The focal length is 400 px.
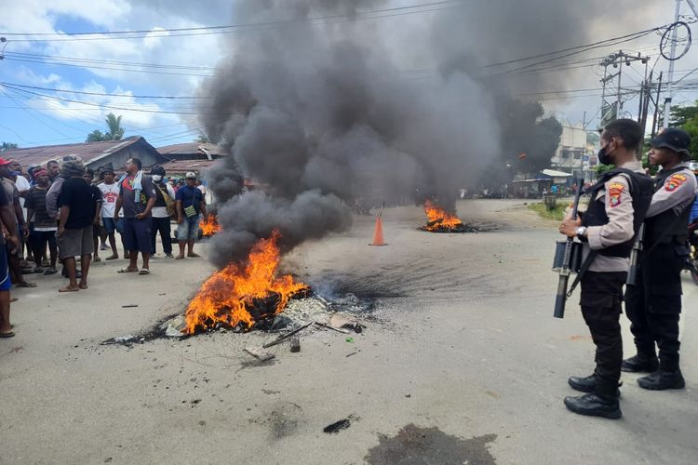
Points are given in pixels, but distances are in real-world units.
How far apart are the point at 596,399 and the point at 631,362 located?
95cm

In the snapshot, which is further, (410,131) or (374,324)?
(410,131)

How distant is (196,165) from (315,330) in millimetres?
18521

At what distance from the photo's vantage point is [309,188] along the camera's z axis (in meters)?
5.62

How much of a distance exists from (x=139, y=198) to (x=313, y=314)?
4031 millimetres

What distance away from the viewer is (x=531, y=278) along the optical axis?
656cm

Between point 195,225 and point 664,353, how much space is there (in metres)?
7.64

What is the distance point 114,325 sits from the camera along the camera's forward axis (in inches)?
169

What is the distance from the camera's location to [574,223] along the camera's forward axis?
2725 millimetres

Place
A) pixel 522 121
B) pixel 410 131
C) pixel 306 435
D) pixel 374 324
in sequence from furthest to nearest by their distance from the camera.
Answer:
pixel 522 121 → pixel 410 131 → pixel 374 324 → pixel 306 435

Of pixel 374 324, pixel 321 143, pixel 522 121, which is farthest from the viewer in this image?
pixel 522 121

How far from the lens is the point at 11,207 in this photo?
4.20m

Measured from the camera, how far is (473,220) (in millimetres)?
17172

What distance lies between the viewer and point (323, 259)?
26.7 ft

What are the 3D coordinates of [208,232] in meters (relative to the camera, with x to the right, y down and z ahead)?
(-3.44, 0.01, 9.71)

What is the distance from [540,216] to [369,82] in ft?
51.3

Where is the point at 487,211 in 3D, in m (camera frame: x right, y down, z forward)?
(7.87, -1.19, 22.70)

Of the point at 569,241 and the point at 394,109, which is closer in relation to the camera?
the point at 569,241

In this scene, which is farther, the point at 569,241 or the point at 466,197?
the point at 466,197

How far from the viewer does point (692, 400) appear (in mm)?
2861

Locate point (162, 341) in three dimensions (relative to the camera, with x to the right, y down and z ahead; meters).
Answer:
(-1.80, 1.06, 3.85)

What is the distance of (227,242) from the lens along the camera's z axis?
15.6 ft

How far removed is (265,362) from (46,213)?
5429mm
